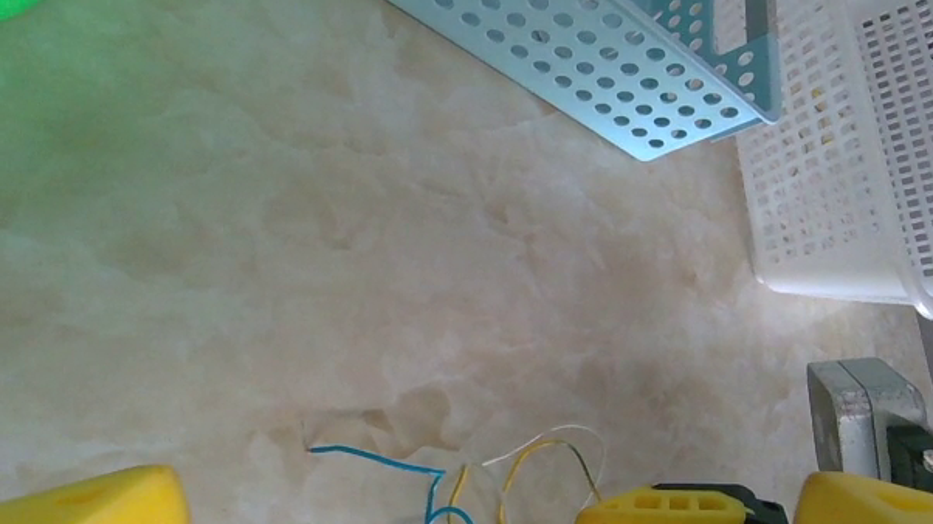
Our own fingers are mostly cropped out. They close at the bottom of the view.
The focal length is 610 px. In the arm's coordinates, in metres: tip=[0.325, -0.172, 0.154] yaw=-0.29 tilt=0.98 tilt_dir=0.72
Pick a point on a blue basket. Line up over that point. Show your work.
Blue basket: pixel (628, 10)
Spot straight below the gripper: (221, 489)
Offset right in the image ≈ 0.112 m
Offset up in the image ≈ 0.192 m
Image right, in the arm's axes = (cos(yaw), sin(yaw)) = (cos(-0.29), sin(-0.29)) = (0.958, -0.286)
Image up, in the arm's axes = (-sin(yaw), cos(yaw)) = (0.286, 0.958)
Move = offset right * image right + offset up * image up = 0.112 * (0.958, -0.286) + 0.192 * (0.286, 0.958) = (0.162, 0.152) m
Goal = tip + move = (0.325, -0.172) + (0.162, 0.152) = (0.487, -0.020) m
Length of the move = sqrt(0.162^2 + 0.152^2) = 0.222 m
Lined up before moving (within 0.02 m)? 0.222 >= 0.02, so no
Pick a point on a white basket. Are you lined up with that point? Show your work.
White basket: pixel (870, 183)
Spot straight below the gripper: (221, 489)
Offset right in the image ≈ 0.299 m
Offset up in the image ≈ 0.165 m
Image right, in the arm's axes = (cos(yaw), sin(yaw)) = (cos(-0.29), sin(-0.29)) = (0.958, -0.286)
Image up, in the arm's axes = (-sin(yaw), cos(yaw)) = (0.286, 0.958)
Move = offset right * image right + offset up * image up = 0.299 * (0.958, -0.286) + 0.165 * (0.286, 0.958) = (0.334, 0.073) m
Goal = tip + move = (0.325, -0.172) + (0.334, 0.073) = (0.659, -0.099) m
Length of the move = sqrt(0.334^2 + 0.073^2) = 0.342 m
Lined up (within 0.02 m)? 0.342 >= 0.02, so no
